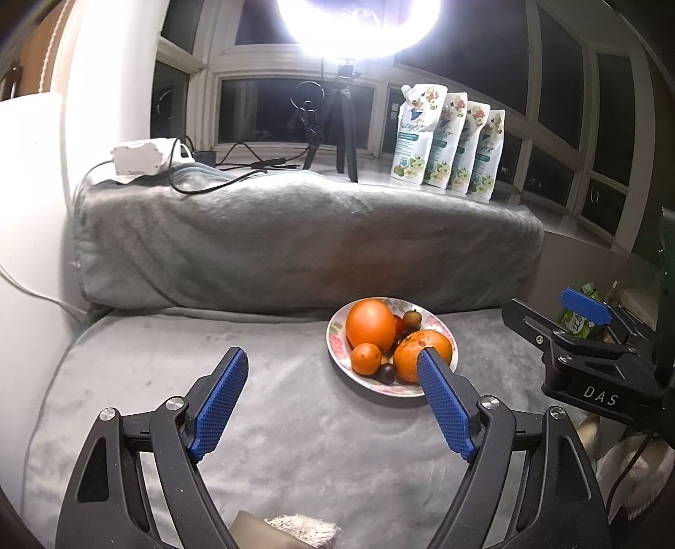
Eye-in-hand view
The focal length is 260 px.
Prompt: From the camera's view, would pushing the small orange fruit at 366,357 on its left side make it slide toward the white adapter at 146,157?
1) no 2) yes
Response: 1

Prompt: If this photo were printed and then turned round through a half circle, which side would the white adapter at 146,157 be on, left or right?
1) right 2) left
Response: 1

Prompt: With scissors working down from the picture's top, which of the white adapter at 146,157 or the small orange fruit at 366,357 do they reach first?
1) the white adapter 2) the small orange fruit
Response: 1

